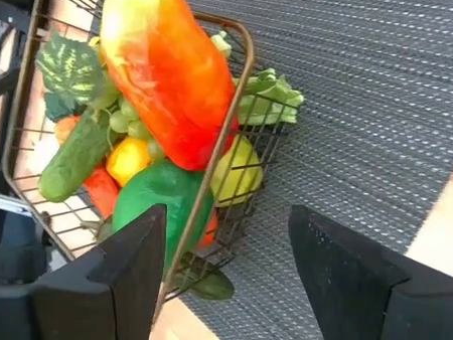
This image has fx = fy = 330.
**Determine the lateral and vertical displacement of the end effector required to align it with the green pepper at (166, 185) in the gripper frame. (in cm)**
Left: 3.2 cm / down: 3.8 cm

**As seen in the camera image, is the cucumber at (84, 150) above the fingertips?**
Yes

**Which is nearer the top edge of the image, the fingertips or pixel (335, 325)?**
The fingertips

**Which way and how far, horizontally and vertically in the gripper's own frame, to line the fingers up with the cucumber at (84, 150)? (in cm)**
Left: 10.2 cm / down: 2.7 cm

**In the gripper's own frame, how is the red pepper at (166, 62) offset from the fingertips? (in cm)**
Left: 2.7 cm / up: 4.4 cm / forward: 7.6 cm

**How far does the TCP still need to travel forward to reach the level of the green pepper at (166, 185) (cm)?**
10.6 cm

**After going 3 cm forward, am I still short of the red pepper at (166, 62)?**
Yes

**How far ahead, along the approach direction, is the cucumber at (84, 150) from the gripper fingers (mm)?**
150 mm

